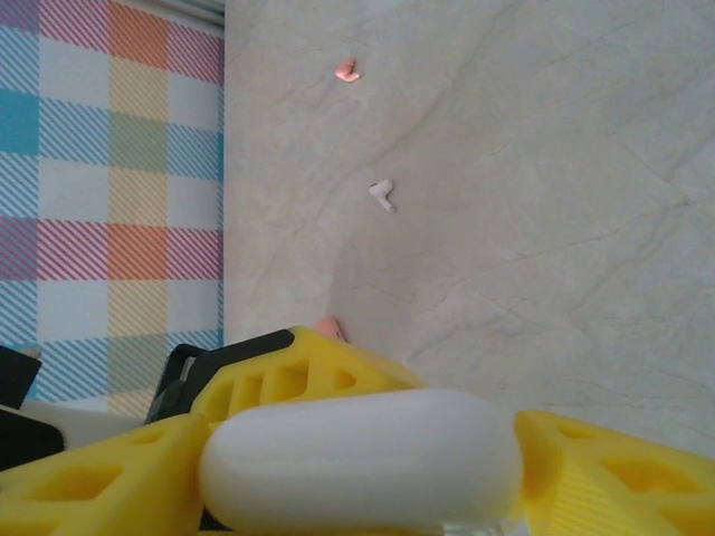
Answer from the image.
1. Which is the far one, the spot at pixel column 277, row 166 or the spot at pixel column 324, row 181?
The spot at pixel column 277, row 166
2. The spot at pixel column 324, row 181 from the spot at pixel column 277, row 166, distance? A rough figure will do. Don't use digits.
Five inches
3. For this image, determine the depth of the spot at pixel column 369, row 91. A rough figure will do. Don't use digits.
Seventeen inches
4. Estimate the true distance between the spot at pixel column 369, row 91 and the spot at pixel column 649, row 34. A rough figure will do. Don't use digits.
Ten inches
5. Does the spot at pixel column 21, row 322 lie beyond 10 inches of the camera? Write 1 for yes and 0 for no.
1
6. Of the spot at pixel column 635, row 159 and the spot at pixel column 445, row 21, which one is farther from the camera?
The spot at pixel column 445, row 21
